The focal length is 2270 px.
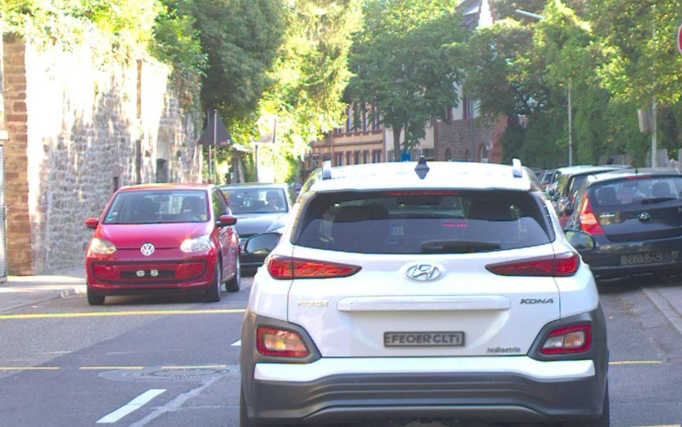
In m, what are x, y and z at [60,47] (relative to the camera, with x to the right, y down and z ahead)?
(-4.39, -2.58, 35.55)

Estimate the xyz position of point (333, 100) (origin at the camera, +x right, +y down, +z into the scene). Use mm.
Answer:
(-283, -3936, 79178)

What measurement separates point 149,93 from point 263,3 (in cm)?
1169

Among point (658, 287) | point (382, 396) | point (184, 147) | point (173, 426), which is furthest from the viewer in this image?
point (184, 147)

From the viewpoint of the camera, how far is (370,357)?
10320 millimetres

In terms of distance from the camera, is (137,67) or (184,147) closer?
(137,67)

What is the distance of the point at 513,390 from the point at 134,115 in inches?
1237

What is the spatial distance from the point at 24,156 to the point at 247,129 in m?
23.6

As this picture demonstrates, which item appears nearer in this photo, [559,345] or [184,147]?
[559,345]

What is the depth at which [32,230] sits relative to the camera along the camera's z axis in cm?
3500

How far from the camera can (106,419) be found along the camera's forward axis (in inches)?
553

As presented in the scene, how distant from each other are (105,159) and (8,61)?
6143 mm

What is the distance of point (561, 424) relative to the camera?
33.9ft

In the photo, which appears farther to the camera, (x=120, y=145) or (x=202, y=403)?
(x=120, y=145)

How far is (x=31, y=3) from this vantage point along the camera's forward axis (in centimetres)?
3642

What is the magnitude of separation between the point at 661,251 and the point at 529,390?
17153 mm

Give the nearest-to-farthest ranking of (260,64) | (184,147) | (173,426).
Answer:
1. (173,426)
2. (184,147)
3. (260,64)

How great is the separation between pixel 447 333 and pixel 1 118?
22.4 metres

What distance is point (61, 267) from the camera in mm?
35632

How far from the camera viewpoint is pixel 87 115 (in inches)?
1461

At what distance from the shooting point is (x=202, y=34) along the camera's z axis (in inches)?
2033

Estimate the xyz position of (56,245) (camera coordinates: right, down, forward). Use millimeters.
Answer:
(-4419, 504, 35304)

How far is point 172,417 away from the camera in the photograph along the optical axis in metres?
14.2
